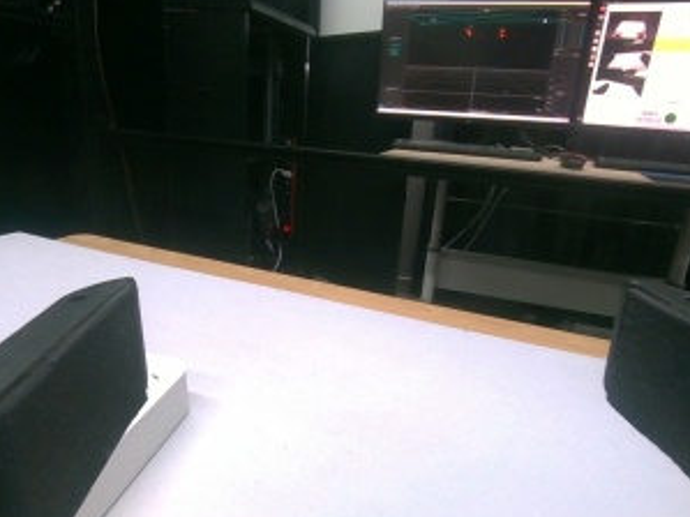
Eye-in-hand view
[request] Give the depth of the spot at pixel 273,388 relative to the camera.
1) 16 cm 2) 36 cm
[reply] 2
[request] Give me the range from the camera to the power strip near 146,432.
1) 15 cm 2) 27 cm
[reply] 2
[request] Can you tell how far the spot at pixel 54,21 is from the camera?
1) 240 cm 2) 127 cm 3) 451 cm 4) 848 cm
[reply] 2
